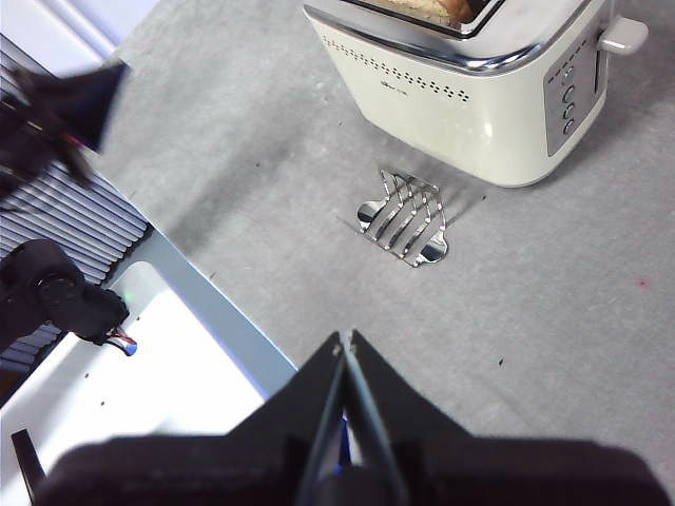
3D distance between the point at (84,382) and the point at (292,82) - 469 millimetres
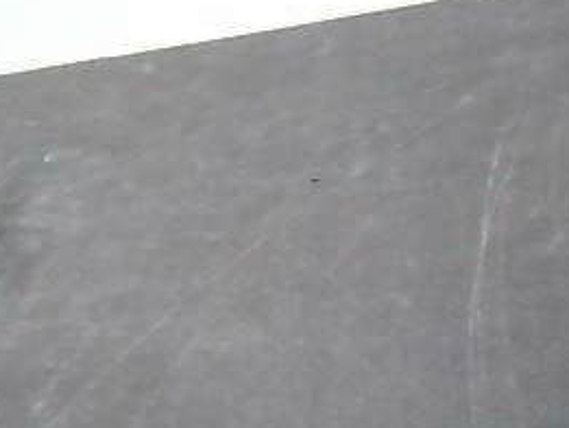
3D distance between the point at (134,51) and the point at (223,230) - 326 millimetres
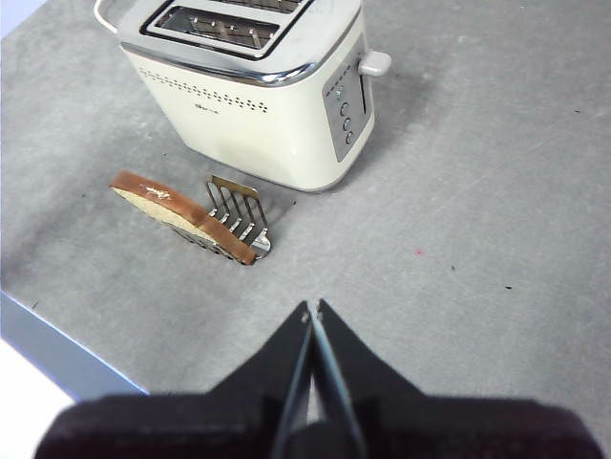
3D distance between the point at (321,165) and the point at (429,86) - 215 millimetres
